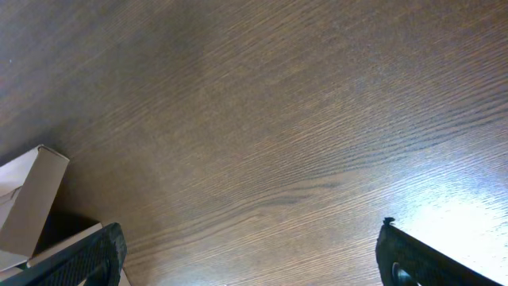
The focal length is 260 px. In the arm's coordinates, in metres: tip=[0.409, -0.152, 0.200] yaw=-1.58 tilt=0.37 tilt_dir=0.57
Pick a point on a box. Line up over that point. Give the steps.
Box: at (32, 173)
Going straight down, the gripper lands at: (290, 151)
Error right in the picture: about -0.305 m
Error up in the picture: about -0.032 m
Picture right, in the arm's axes = (cos(yaw), sin(yaw)) = (cos(-1.58), sin(-1.58)) = (-0.009, -1.000)
Picture up, in the arm's axes = (-sin(yaw), cos(yaw)) = (1.000, -0.009)
Move = error right * picture right + error up * picture up = -0.305 * (-0.009, -1.000) + (-0.032) * (1.000, -0.009) = (-0.029, 0.305) m
Goal = tip + move = (0.409, -0.152) + (-0.029, 0.305) = (0.380, 0.153) m
Distance to move = sqrt((-0.029)^2 + 0.305^2) = 0.306 m
Lined up before the move (within 0.02 m)? 0.306 >= 0.02, so no
